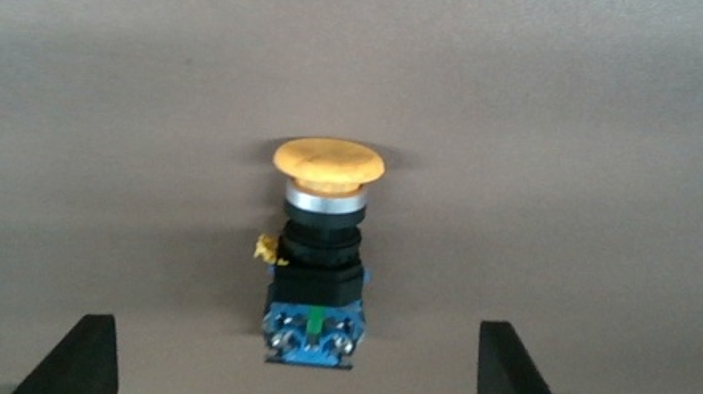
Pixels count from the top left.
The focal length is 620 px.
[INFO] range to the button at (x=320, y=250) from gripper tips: 2.1 in
